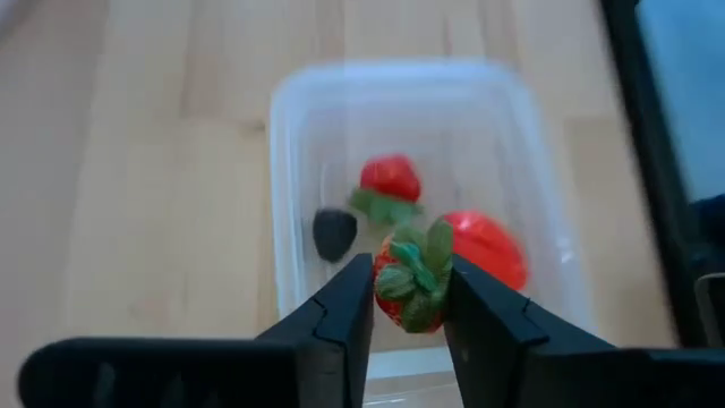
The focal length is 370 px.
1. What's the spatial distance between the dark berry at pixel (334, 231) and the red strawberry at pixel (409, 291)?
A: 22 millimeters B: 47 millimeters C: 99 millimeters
C
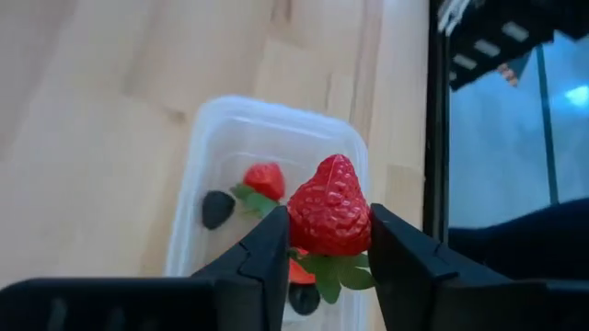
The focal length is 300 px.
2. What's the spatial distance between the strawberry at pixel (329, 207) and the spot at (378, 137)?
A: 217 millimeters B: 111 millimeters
A
